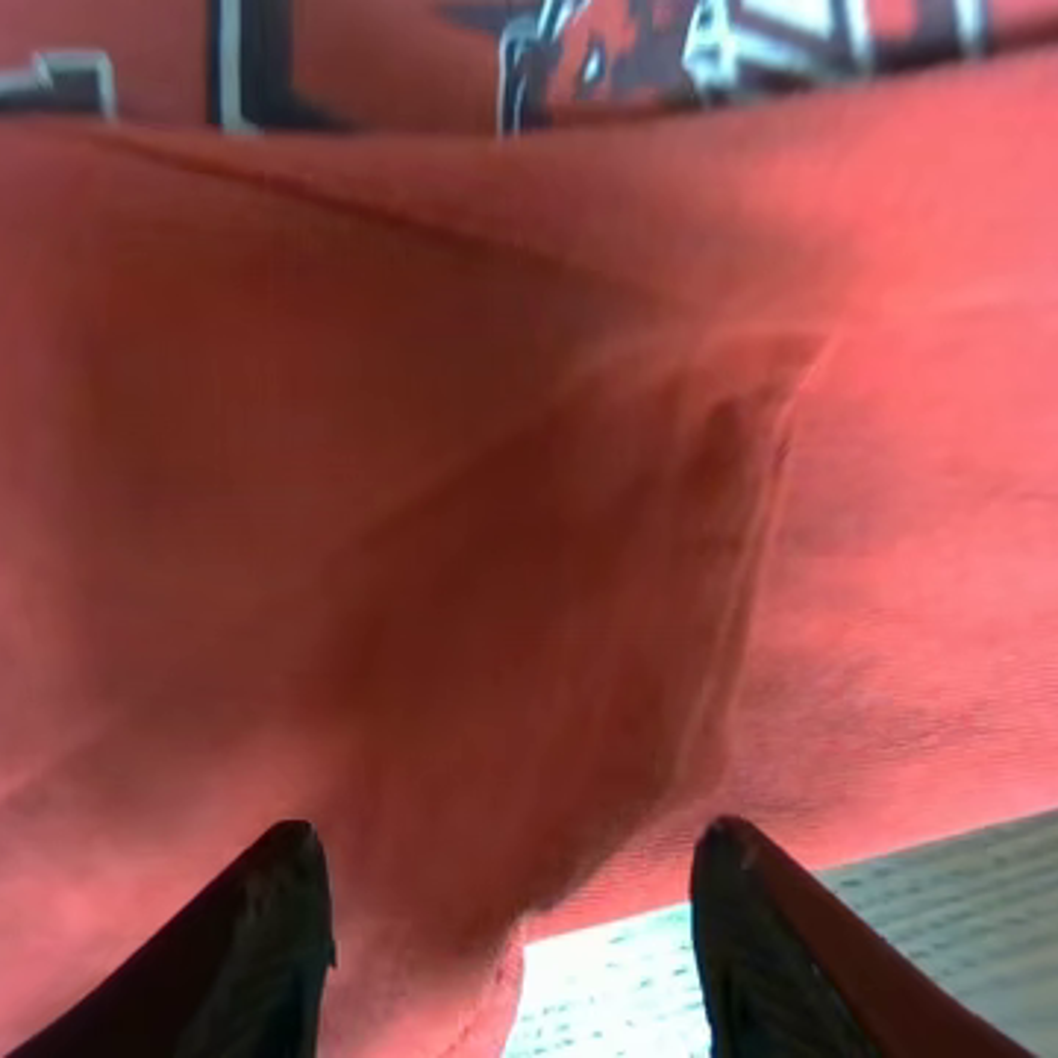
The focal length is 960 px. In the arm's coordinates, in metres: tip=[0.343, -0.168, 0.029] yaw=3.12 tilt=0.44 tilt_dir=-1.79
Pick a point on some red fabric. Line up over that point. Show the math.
Red fabric: pixel (803, 465)
Where the gripper would land: (483, 770)
Gap right in the picture ≈ 0.044 m
Gap up in the picture ≈ 0.042 m
Picture right, in the arm's axes = (cos(yaw), sin(yaw)) = (cos(3.12), sin(3.12)) = (-1.000, 0.022)
Picture up, in the arm's axes = (-sin(yaw), cos(yaw)) = (-0.022, -1.000)
Move = gap right · picture right + gap up · picture up = 0.044 · (-1.000, 0.022) + 0.042 · (-0.022, -1.000) = (-0.045, -0.041) m
New position = tip + move = (0.343, -0.168) + (-0.045, -0.041) = (0.298, -0.209) m
Distance to move = √((-0.045)² + (-0.041)²) = 0.061 m
Lined up before the move (within 0.02 m)? 0.061 ≥ 0.02, so no
